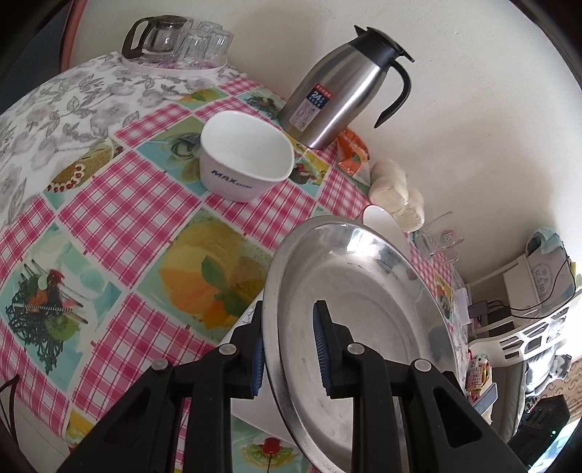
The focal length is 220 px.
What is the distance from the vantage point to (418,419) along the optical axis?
0.046 metres

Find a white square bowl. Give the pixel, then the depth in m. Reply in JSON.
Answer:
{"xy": [245, 156], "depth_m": 0.286}

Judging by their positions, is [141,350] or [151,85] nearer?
[141,350]

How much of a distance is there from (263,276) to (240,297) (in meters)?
0.036

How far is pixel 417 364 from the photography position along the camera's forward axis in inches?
2.61

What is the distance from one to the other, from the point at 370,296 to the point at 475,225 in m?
0.616

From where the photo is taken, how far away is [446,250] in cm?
44.4

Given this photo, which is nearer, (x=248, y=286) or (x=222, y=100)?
(x=248, y=286)

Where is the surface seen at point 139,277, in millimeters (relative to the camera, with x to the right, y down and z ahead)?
(-135, 24, 165)

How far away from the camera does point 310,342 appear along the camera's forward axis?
143 mm

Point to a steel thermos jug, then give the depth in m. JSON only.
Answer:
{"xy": [342, 87], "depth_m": 0.293}

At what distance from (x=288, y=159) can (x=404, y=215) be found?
0.299 meters

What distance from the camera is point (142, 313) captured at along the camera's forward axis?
0.155 m

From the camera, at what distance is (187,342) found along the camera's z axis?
0.548 feet

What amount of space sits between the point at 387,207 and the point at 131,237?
437mm

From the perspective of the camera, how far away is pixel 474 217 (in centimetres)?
50.5

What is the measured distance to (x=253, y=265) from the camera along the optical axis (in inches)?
9.26

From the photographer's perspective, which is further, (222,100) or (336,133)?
(336,133)

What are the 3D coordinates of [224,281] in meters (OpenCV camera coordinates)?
(-0.064, 0.031, 0.210)

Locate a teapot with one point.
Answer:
[174,39]

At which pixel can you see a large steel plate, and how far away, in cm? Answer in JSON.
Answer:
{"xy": [359, 302], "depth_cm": 18.7}
